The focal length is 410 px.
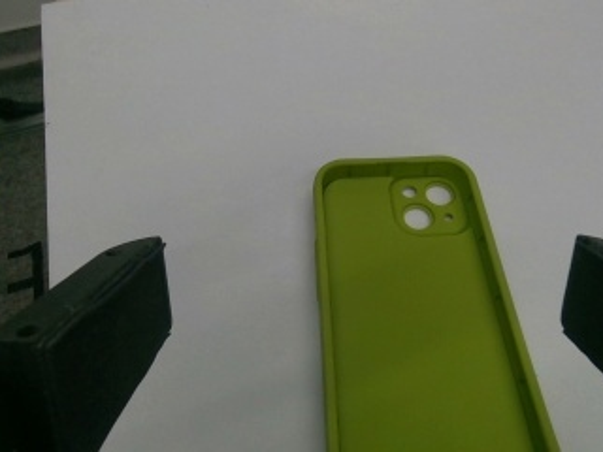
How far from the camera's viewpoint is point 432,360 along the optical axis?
6.16 inches

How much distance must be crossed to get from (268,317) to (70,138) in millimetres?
155

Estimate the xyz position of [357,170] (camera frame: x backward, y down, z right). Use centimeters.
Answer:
(-20.2, -2.8, 2.8)

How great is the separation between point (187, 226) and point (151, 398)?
7.6 centimetres

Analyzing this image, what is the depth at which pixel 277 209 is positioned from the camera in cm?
19.8

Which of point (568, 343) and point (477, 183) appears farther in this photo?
point (477, 183)

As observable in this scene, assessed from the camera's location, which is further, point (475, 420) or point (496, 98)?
point (496, 98)

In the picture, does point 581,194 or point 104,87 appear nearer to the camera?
point 581,194

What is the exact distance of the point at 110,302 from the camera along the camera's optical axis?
71mm

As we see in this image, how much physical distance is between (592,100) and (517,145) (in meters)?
0.064

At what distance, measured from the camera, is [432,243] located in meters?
0.183

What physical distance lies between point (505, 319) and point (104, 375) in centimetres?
14.4

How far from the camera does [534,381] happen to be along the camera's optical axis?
143 millimetres

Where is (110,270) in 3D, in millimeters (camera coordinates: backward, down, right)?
(-76, 8, -35)

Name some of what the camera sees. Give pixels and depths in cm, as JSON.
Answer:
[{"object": "case", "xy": [423, 311], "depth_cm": 16.7}]

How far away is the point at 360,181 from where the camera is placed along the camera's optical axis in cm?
20.3

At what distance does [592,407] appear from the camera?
5.69 inches

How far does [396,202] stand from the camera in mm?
196
